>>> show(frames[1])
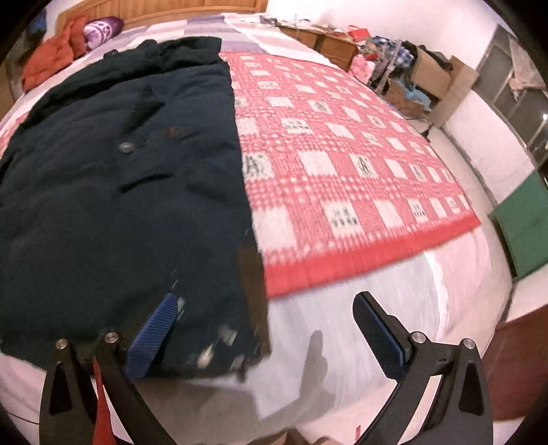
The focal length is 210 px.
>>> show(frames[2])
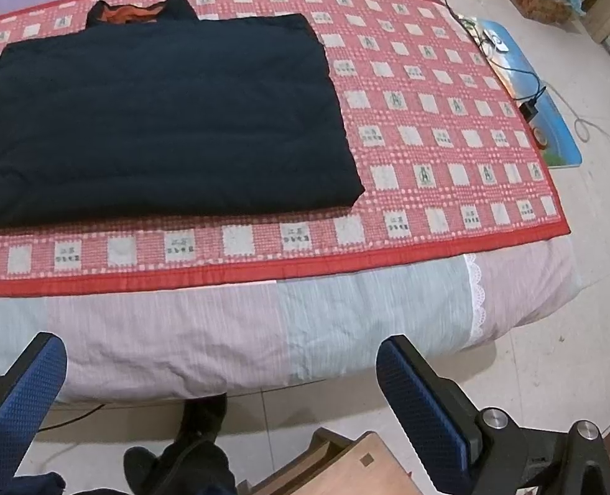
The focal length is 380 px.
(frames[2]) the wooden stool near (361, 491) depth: 60.8 cm
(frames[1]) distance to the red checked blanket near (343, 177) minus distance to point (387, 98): -149.6 cm
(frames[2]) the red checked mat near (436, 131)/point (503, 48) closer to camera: the red checked mat near (436, 131)
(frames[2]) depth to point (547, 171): 72.8 cm
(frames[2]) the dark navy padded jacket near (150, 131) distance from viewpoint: 50.5 cm
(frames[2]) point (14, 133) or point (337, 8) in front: point (14, 133)
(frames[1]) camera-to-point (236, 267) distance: 13.7 cm
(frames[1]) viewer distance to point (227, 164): 18.6 cm
